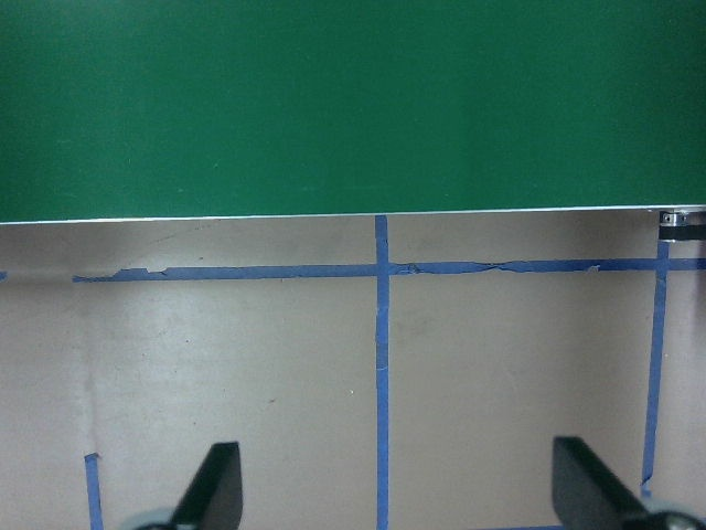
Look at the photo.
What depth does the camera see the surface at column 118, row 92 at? 32.2 cm
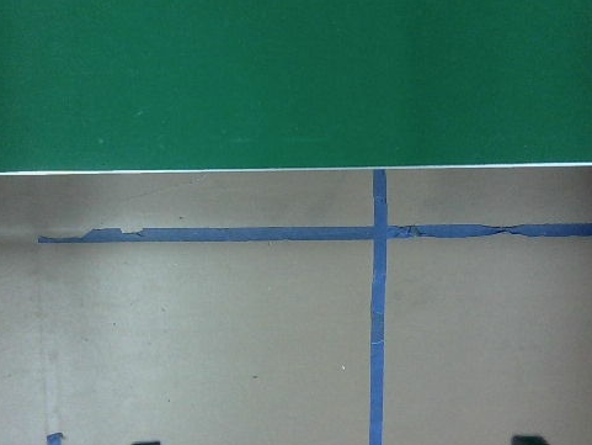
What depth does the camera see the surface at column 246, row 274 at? 41.7 cm
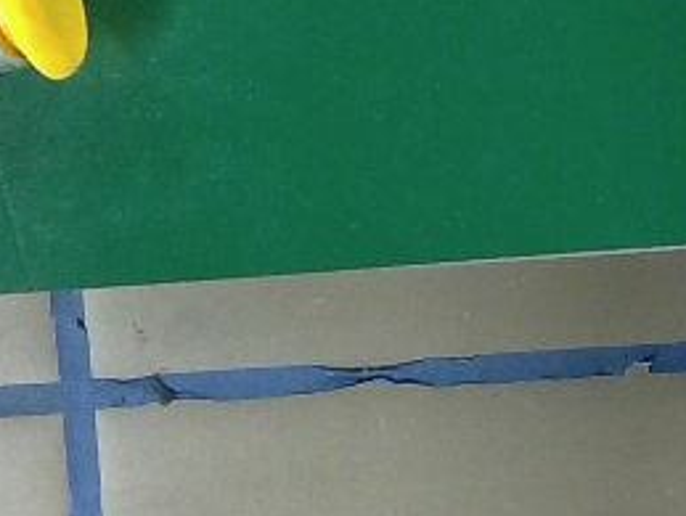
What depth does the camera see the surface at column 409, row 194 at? 30.6 cm
